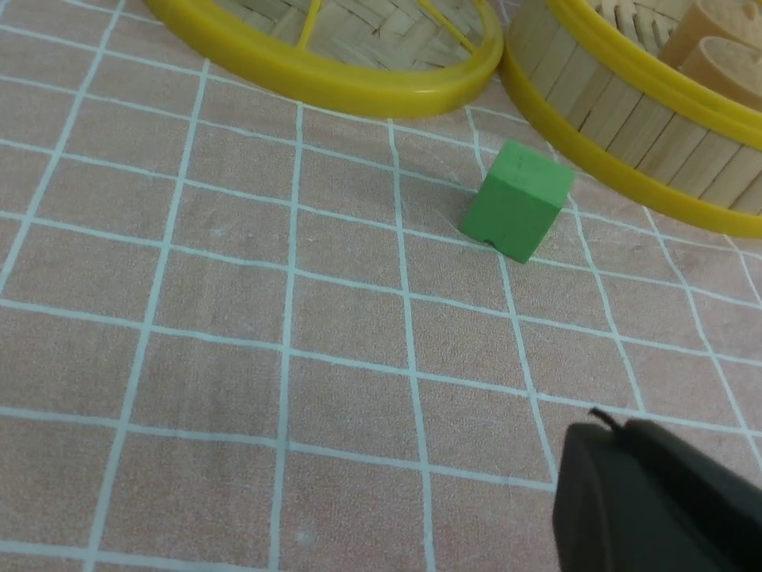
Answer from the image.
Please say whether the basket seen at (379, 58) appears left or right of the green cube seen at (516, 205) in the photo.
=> Left.
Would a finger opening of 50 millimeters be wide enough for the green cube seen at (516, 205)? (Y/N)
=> Y.
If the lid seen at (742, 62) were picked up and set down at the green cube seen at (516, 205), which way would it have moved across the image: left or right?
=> Left.
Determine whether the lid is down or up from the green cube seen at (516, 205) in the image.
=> Up.
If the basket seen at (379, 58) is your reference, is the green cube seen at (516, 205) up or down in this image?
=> Down.
